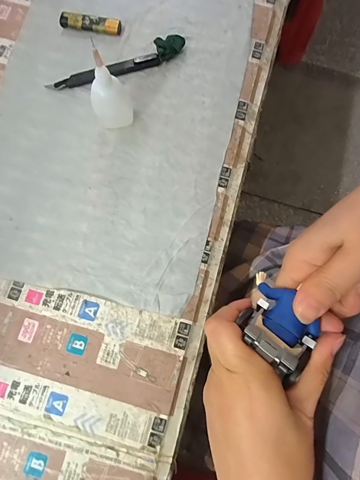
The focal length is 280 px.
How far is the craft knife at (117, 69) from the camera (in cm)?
36.4
